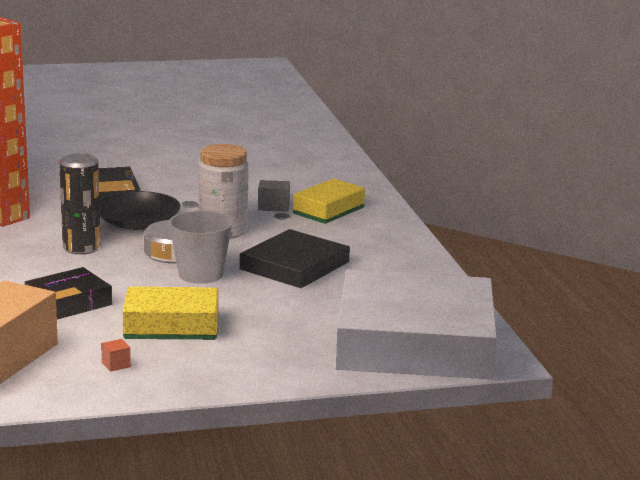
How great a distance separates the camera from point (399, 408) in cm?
162.3

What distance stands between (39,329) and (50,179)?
2.066 ft

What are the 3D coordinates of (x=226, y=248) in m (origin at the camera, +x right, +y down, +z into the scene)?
(-0.125, 0.011, 1.876)

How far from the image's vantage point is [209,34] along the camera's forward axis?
4.556 metres

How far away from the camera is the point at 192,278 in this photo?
6.145 ft

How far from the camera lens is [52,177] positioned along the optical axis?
2247 mm

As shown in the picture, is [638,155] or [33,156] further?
[638,155]

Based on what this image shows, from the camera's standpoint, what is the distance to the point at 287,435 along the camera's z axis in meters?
3.117

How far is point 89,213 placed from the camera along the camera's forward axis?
193.3 centimetres

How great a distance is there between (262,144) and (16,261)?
2.082 feet

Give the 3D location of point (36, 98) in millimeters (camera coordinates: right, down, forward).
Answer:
(-537, -268, 2655)

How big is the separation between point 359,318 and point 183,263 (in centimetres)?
31.5

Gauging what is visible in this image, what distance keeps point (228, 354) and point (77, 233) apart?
37.1cm

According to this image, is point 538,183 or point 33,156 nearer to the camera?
point 33,156

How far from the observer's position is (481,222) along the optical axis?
13.975 ft

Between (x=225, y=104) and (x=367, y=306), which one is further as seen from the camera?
(x=225, y=104)

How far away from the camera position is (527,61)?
13.187 feet
